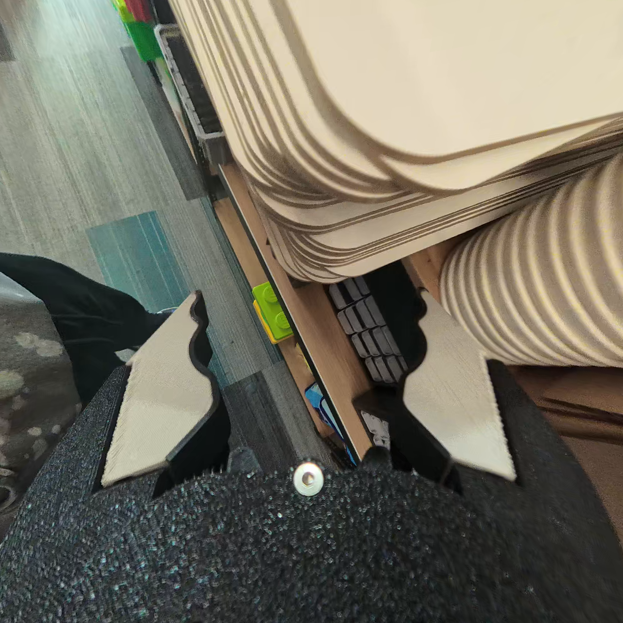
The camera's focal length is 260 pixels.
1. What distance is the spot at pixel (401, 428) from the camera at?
about 0.071 m
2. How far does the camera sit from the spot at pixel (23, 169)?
about 1.179 m
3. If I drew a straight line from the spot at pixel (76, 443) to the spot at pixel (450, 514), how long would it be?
about 0.082 m
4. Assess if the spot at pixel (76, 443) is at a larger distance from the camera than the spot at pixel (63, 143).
no
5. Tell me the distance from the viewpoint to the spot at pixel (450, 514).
about 0.047 m
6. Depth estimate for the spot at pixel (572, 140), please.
about 0.071 m
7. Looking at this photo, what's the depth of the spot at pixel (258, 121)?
about 0.063 m
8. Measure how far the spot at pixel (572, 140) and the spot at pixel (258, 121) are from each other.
about 0.084 m
